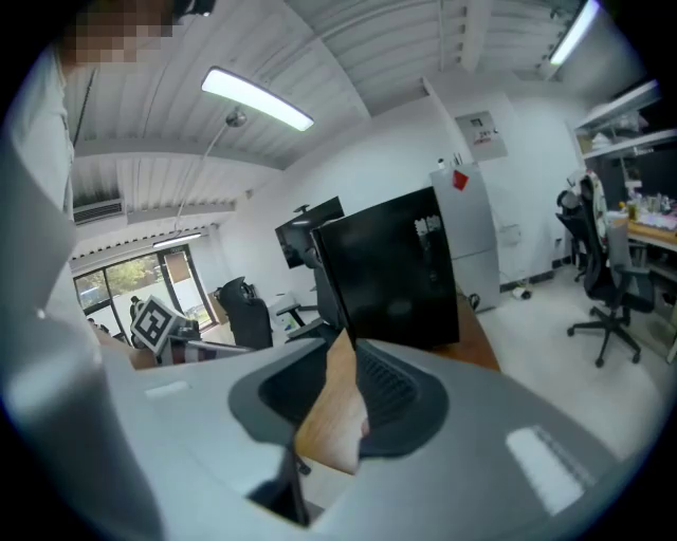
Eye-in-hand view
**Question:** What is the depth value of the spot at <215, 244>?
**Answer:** ~13.0 ft.

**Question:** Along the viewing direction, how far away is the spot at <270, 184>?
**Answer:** ~9.0 ft.

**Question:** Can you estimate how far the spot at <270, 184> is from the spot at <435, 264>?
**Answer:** ~10.7 ft.

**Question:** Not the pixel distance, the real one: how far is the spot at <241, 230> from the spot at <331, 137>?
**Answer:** ~9.4 ft.

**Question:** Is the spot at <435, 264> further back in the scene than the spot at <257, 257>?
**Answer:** No.

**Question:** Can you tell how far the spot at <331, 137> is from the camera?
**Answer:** ~6.7 ft.

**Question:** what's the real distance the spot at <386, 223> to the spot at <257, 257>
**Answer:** ~11.6 ft.

